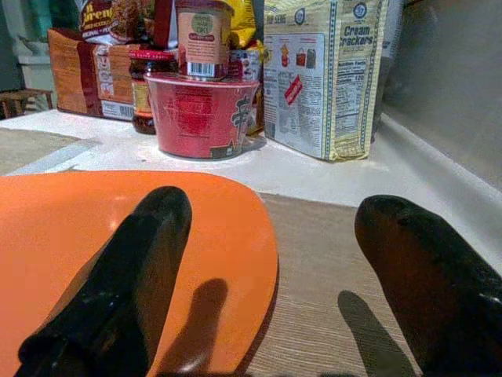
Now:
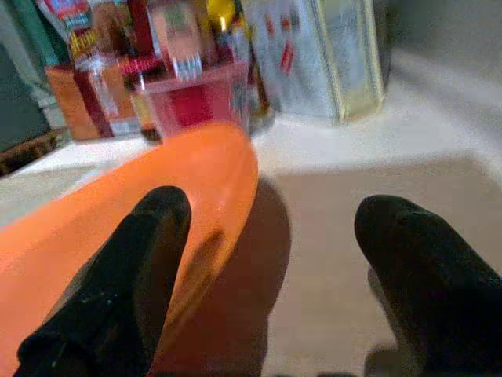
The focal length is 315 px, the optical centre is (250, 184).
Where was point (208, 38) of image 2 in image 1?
[224, 51]
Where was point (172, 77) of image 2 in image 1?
[183, 75]
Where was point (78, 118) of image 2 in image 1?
[68, 86]
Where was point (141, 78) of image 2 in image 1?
[149, 66]
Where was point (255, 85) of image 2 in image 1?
[256, 106]
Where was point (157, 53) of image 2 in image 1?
[171, 47]
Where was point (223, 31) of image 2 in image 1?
[239, 48]
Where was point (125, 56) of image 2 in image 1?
[137, 41]
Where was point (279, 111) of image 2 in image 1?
[272, 137]
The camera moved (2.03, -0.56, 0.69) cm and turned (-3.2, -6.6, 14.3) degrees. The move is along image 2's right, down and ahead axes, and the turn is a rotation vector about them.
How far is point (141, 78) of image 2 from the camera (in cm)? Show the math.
Match in image 1: (149, 66)
Lens distortion: small
With the camera's turn undone = (149, 66) rotated by (3.2, 6.6, -14.3) degrees = (158, 74)
Disparity in x = 158 − 141 = 17 px
Pixels from centre = 158 − 250 = -92 px
Depth = (focal length × move right − pixels from centre × move ahead) ÷ disparity = (315 × 2.03 − (-92) × 0.69) ÷ 17 = (639.45 − (-63.48)) ÷ 17 = 702.93 ÷ 17 = 41.3 cm
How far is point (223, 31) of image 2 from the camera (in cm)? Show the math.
Match in image 1: (239, 48)
Lens distortion: small
With the camera's turn undone = (239, 48) rotated by (3.2, 6.6, -14.3) degrees = (239, 30)
Disparity in x = 239 − 223 = 16 px
Pixels from centre = 239 − 250 = -11 px
Depth = (focal length × move right − pixels from centre × move ahead) ÷ disparity = (315 × 2.03 − (-11) × 0.69) ÷ 16 = (639.45 − (-7.59)) ÷ 16 = 647.04 ÷ 16 = 40.4 cm
